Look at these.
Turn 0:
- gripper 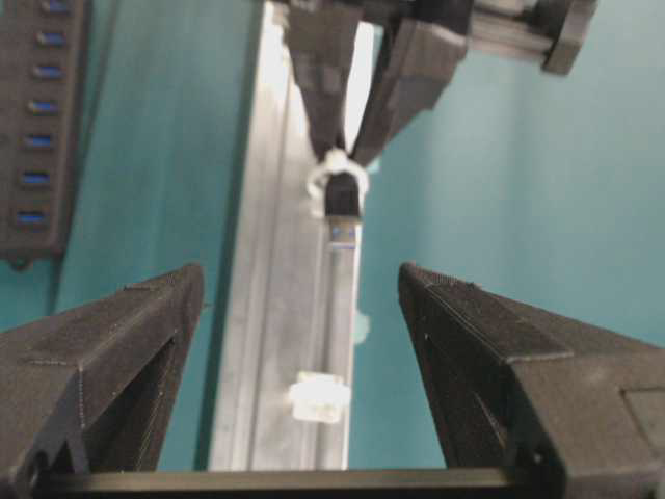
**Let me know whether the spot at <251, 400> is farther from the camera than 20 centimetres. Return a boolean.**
true

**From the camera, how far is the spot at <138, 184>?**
34.1 centimetres

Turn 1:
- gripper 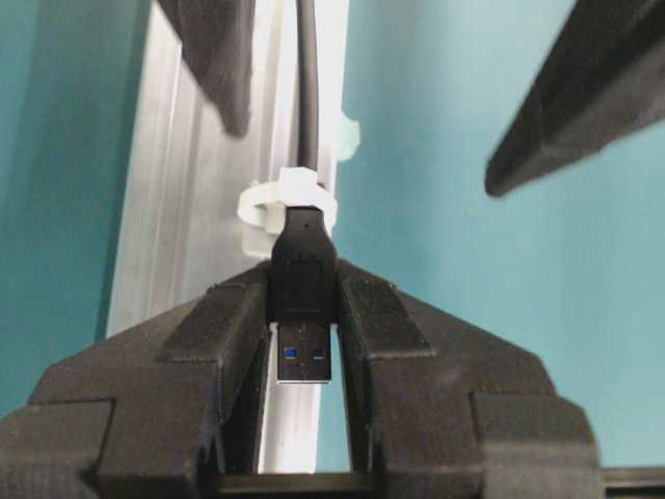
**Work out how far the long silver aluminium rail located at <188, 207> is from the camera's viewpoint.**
18.6 centimetres

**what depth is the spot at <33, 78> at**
21.3 centimetres

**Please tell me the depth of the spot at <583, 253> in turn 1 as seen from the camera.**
22.0 centimetres

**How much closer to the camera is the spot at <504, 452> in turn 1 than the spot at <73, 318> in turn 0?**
3.8 centimetres

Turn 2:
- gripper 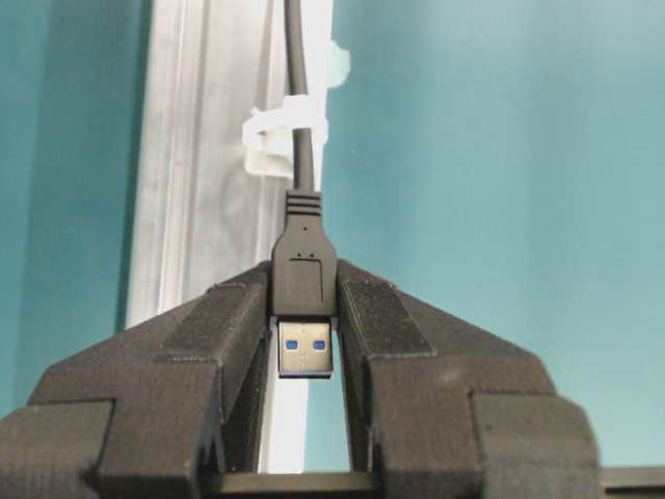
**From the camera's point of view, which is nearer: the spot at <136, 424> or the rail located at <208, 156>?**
the spot at <136, 424>

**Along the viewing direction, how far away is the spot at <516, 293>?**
24.6 centimetres

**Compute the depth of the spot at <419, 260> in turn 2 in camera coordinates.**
24.4 centimetres

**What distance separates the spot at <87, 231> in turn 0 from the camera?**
33.1 centimetres

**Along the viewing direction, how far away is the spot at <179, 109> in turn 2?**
21.7 centimetres

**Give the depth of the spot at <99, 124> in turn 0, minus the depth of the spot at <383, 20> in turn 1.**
12.1 centimetres

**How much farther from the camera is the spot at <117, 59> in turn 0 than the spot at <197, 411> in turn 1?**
29.3 centimetres

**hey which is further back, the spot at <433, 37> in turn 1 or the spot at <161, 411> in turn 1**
the spot at <433, 37> in turn 1

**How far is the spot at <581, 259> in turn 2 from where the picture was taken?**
24.9 centimetres

